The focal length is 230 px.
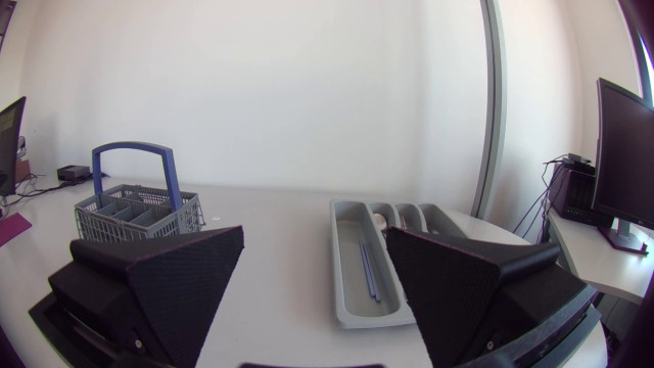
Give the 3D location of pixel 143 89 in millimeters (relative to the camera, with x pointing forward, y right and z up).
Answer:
(719, -721, 343)

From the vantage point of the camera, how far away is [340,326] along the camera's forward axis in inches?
9.86

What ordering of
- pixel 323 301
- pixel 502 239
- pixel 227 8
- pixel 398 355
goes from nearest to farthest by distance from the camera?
pixel 398 355 → pixel 323 301 → pixel 502 239 → pixel 227 8

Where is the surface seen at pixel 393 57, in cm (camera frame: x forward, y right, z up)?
(72.5, 27.1, 40.7)

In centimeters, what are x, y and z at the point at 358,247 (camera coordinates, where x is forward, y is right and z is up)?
(45.3, 8.3, -15.5)

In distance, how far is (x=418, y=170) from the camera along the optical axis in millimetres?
820

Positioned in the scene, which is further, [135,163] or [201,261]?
[135,163]

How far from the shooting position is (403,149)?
80.2 centimetres

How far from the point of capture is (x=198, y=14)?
66.2cm

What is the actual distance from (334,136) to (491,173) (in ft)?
1.75

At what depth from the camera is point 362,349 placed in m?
0.21

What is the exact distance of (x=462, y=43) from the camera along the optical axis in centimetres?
70.2

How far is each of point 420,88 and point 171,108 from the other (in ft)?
3.09

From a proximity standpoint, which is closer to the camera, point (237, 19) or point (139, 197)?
point (139, 197)

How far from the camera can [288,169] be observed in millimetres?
808

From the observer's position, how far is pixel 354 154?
0.80 m

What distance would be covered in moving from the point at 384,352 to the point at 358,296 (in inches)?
4.28

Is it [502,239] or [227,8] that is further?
[227,8]

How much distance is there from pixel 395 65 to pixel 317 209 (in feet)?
1.84

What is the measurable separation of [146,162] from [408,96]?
1.07m

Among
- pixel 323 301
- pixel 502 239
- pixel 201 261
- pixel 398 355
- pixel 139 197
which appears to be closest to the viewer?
pixel 201 261

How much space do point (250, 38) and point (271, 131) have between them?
350mm

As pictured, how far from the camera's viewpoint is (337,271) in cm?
31.1
